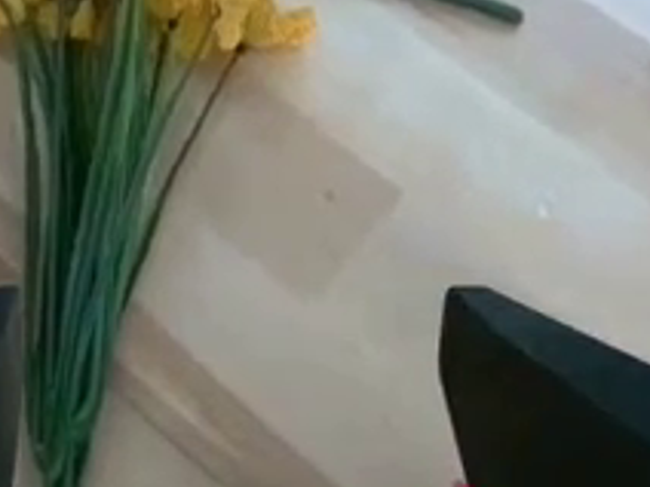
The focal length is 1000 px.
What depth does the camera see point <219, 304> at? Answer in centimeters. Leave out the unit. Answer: 27.0
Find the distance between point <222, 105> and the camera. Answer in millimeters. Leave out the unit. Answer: 288
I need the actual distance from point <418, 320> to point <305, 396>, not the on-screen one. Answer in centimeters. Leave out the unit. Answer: 3.8
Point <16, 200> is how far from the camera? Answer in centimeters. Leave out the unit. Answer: 26.9
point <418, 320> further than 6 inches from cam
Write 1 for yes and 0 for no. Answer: 1
